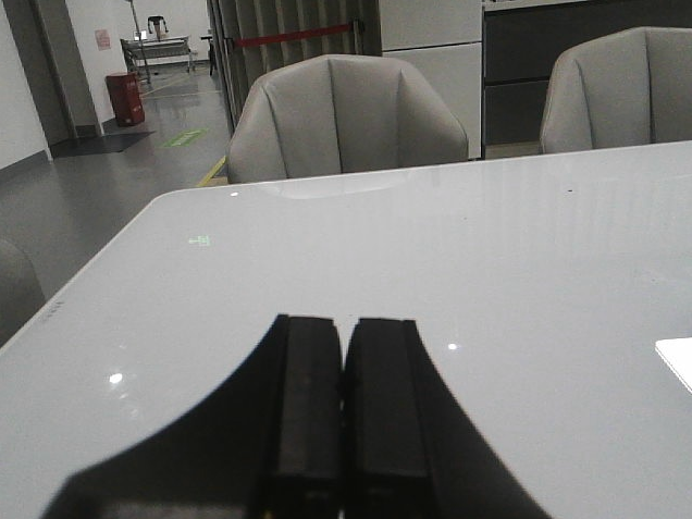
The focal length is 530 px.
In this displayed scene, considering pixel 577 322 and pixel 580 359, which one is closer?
pixel 580 359

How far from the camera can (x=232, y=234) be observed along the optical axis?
2.320 ft

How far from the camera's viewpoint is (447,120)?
1.066m

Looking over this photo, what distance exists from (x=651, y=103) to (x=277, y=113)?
73.9 centimetres

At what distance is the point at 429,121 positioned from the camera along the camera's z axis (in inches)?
42.41

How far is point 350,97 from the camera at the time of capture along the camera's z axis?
3.723 feet

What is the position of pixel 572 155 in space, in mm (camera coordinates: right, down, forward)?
(370, -170, 867)

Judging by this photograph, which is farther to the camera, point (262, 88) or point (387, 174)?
point (262, 88)

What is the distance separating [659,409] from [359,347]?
1.063ft

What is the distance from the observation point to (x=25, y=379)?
1.496ft

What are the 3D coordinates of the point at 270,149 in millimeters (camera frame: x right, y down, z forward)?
(-156, -227, 1093)

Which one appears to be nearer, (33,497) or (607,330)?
(33,497)

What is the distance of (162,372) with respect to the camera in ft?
1.446

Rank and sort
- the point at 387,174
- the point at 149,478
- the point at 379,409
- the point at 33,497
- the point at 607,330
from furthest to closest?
1. the point at 387,174
2. the point at 607,330
3. the point at 33,497
4. the point at 379,409
5. the point at 149,478

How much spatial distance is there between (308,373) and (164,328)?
0.444 m

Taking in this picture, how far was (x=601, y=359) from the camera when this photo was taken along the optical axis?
15.60 inches

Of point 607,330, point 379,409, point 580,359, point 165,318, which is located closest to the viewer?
point 379,409

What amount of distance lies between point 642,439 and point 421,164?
0.835m

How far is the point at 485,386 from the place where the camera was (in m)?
0.383

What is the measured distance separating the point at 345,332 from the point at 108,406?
192 mm

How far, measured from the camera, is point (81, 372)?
1.493 ft

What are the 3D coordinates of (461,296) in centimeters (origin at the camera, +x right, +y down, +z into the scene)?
(10.8, 3.4, 50.0)

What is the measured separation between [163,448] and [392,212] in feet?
2.164
